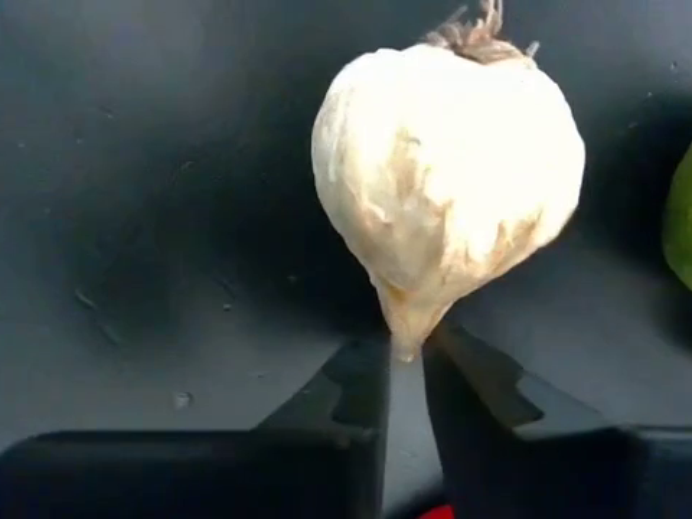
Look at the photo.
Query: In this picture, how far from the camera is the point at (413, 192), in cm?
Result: The depth is 7.2 cm.
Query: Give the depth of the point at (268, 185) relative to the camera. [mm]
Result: Depth: 98 mm.
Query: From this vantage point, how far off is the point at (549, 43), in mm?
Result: Maybe 96 mm.
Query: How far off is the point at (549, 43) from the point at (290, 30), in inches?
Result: They're about 2.1 in apart.
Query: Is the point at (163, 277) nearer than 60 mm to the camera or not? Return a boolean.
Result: False
